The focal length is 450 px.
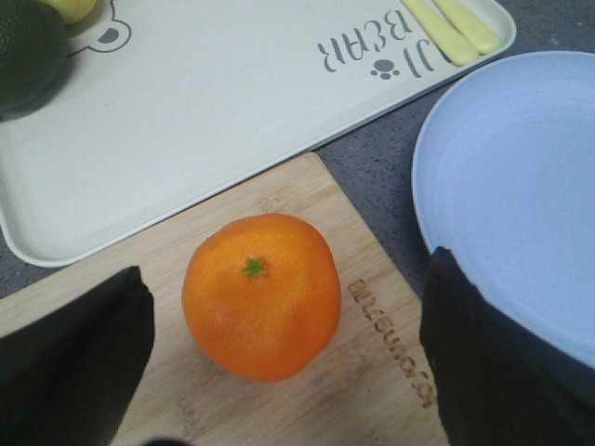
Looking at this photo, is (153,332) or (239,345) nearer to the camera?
(153,332)

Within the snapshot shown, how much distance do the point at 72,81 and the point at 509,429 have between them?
339 mm

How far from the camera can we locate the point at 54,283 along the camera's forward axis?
242 millimetres

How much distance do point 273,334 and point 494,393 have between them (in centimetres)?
11.2

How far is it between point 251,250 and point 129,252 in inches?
3.58

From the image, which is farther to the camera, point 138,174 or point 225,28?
point 225,28

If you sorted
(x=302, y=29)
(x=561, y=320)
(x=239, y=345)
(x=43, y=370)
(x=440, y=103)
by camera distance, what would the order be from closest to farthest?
(x=43, y=370)
(x=239, y=345)
(x=561, y=320)
(x=440, y=103)
(x=302, y=29)

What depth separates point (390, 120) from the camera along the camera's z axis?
1.039ft

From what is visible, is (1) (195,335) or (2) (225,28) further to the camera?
(2) (225,28)

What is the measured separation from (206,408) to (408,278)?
128 millimetres

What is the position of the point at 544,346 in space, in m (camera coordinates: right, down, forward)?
(0.042, 0.025, 0.079)

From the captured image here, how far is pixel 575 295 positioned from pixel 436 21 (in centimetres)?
21.7

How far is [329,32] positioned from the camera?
35.0 cm

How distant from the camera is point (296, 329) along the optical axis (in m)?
0.186

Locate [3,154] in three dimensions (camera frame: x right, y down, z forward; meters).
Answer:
(-0.190, -0.031, 0.295)

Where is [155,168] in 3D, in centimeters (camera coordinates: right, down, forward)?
(-9.1, -2.2, 29.2)

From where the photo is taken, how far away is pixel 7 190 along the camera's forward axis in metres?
0.281

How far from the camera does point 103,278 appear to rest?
24.4 centimetres

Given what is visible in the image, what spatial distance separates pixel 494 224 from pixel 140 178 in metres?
0.221

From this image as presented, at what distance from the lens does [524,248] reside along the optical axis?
0.272 metres

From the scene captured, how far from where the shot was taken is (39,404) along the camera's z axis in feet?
0.230

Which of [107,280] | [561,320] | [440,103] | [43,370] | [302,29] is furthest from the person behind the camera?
[302,29]

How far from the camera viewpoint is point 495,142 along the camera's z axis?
304 millimetres
